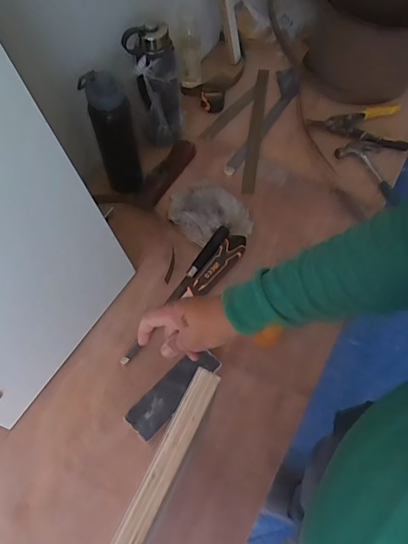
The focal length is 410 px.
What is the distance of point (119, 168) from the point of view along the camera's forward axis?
2.789 ft

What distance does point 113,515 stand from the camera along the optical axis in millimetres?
613

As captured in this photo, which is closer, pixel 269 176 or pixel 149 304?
pixel 149 304

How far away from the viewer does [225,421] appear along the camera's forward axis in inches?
26.85

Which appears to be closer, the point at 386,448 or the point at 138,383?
the point at 386,448

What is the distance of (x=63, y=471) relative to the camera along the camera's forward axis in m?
0.645

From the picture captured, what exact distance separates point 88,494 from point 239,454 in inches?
9.55

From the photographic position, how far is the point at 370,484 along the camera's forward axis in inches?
10.81

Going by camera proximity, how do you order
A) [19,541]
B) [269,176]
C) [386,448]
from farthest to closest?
[269,176] → [19,541] → [386,448]

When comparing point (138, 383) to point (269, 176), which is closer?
point (138, 383)

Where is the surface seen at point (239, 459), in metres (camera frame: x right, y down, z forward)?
(0.057, 0.301, 0.654)

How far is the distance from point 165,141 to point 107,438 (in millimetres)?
661

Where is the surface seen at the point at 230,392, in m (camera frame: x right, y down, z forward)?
(0.045, 0.207, 0.698)

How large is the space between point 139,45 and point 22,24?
0.213m

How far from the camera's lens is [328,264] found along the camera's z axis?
42.1cm

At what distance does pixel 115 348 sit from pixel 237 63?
0.849 metres

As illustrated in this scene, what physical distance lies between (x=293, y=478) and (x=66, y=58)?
3.851 feet

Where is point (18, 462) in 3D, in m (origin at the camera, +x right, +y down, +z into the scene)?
(-0.297, 0.305, 0.651)

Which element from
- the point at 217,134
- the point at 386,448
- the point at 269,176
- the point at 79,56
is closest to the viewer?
the point at 386,448

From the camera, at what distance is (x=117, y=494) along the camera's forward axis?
62.5 centimetres

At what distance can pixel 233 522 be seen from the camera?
0.604m

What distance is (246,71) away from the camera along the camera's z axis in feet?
3.749

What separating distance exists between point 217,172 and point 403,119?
0.507m
